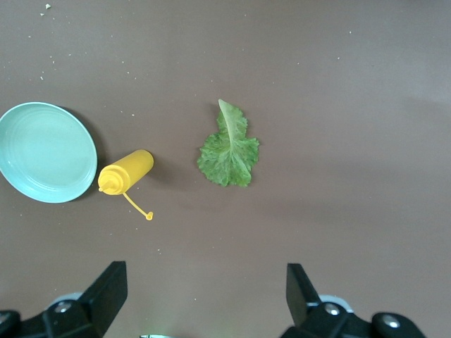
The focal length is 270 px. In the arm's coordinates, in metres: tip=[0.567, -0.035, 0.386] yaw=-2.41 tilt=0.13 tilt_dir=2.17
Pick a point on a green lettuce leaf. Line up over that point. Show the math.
Green lettuce leaf: pixel (229, 154)
Going straight down, the gripper lands at: (223, 154)
Offset right in the image: about 0.011 m
Offset up in the image: about 0.001 m
Image right, in the arm's axes = (cos(yaw), sin(yaw)) = (cos(-2.41), sin(-2.41)) = (-0.744, -0.668)
Image up, in the arm's axes = (-sin(yaw), cos(yaw)) = (0.668, -0.744)
Move = offset right * image right + offset up * image up = 0.011 * (-0.744, -0.668) + 0.001 * (0.668, -0.744) = (-0.008, -0.008) m
Goal = tip + move = (0.567, -0.035) + (-0.008, -0.008) = (0.559, -0.043) m
Length of the move = sqrt((-0.008)^2 + (-0.008)^2) = 0.011 m
Lined up to begin with (within 0.02 m)? 0.011 < 0.02, so yes
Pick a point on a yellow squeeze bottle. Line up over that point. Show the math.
Yellow squeeze bottle: pixel (118, 176)
Going straight down, the gripper lands at: (223, 154)
Offset right in the image: about -0.153 m
Offset up in the image: about -0.008 m
Image right, in the arm's axes = (cos(yaw), sin(yaw)) = (cos(-2.41), sin(-2.41)) = (-0.744, -0.668)
Image up, in the arm's axes = (-sin(yaw), cos(yaw)) = (0.668, -0.744)
Move = offset right * image right + offset up * image up = -0.153 * (-0.744, -0.668) + (-0.008) * (0.668, -0.744) = (0.108, 0.108) m
Goal = tip + move = (0.567, -0.035) + (0.108, 0.108) = (0.675, 0.073) m
Length of the move = sqrt(0.108^2 + 0.108^2) = 0.153 m
Lined up to begin with (within 0.02 m)? 0.153 >= 0.02, so no
